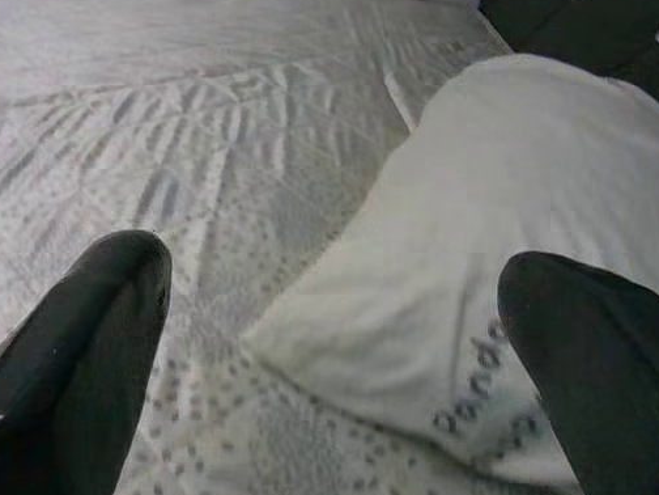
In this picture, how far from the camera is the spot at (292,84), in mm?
822mm
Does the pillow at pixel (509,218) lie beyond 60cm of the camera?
No
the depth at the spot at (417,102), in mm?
865mm
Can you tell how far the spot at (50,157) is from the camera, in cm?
56cm
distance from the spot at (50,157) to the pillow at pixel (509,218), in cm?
47cm
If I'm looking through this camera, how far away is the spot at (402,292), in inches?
14in
